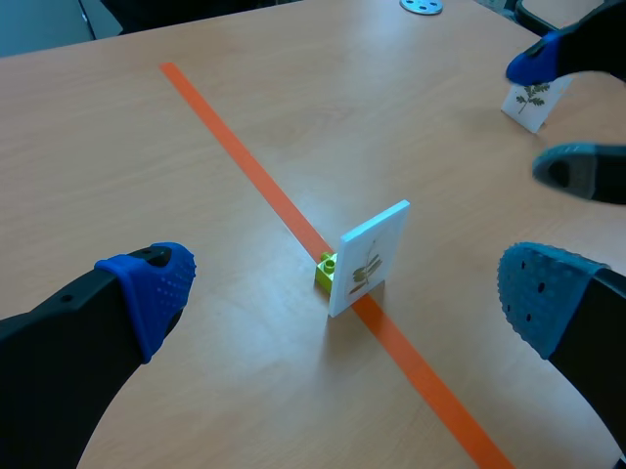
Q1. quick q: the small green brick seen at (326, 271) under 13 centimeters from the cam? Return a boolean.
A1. false

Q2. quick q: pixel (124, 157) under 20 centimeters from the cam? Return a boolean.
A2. false

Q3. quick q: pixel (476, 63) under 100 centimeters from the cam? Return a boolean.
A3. true

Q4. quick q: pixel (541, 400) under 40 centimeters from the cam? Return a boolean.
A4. true

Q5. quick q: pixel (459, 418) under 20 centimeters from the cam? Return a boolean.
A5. false

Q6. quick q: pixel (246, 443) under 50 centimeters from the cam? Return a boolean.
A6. true

